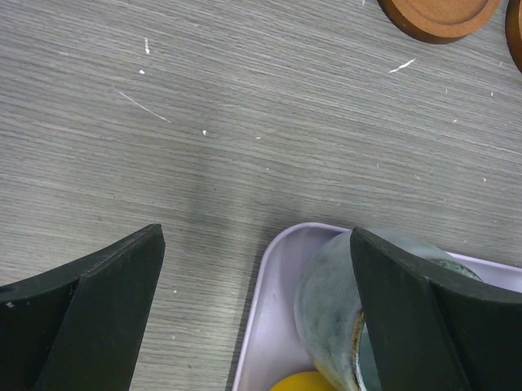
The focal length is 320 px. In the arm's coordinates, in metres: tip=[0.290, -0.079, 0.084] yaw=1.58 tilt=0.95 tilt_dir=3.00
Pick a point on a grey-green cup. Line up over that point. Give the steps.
Grey-green cup: at (330, 301)
Where the gripper would land: (236, 227)
Gap right in the picture ≈ 0.037 m
Gap up in the picture ≈ -0.033 m
Picture right, in the arm's axes = (cos(yaw), sin(yaw)) = (cos(1.58), sin(1.58)) = (-0.009, 1.000)
Picture up, in the arm's axes = (-sin(yaw), cos(yaw)) = (-1.000, -0.009)
Move = gap right × picture right + gap up × picture up = 0.037 × (-0.009, 1.000) + (-0.033) × (-1.000, -0.009) = (0.033, 0.037) m
New position = tip + move = (0.290, -0.079) + (0.033, 0.037) = (0.323, -0.042) m
Length of the move = √(0.033² + 0.037²) = 0.050 m
Lined up before moving (within 0.02 m)? 0.050 ≥ 0.02, so no
